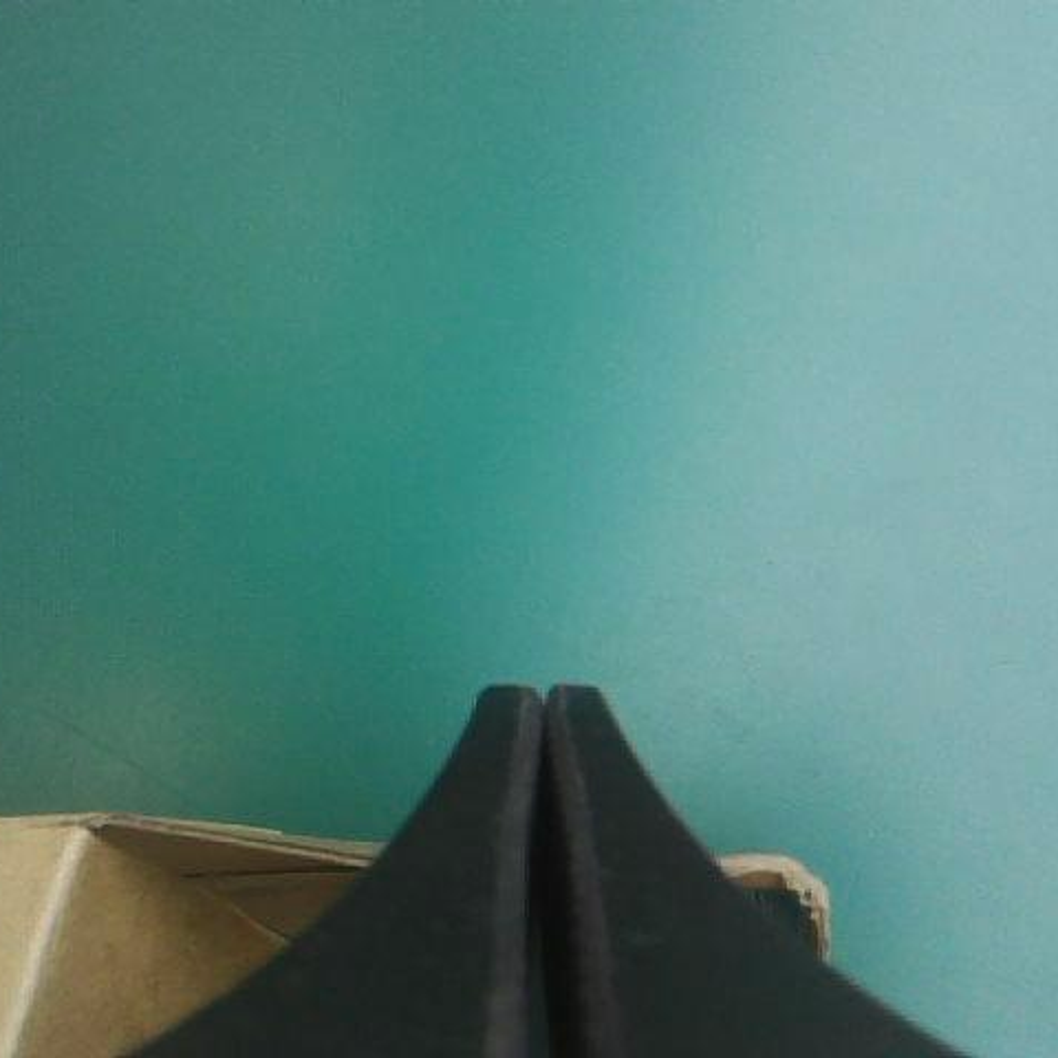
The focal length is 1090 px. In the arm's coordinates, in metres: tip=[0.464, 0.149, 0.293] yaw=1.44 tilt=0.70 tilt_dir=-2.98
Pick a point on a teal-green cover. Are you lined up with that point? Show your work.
Teal-green cover: pixel (490, 331)
Going straight down, the gripper lands at: (699, 801)
Gap right in the image ≈ -0.067 m
Gap up in the image ≈ 0.155 m
Image right, in the arm's axes = (cos(yaw), sin(yaw)) = (cos(1.44), sin(1.44)) = (0.130, 0.991)
Image up, in the arm's axes = (-sin(yaw), cos(yaw)) = (-0.991, 0.130)
Move = gap right × image right + gap up × image up = -0.067 × (0.130, 0.991) + 0.155 × (-0.991, 0.130) = (-0.162, -0.046) m
Target = tip + move = (0.464, 0.149) + (-0.162, -0.046) = (0.302, 0.103) m
Length of the move = √((-0.162)² + (-0.046)²) = 0.168 m
Lined up (within 0.02 m)? 0.168 ≥ 0.02, so no
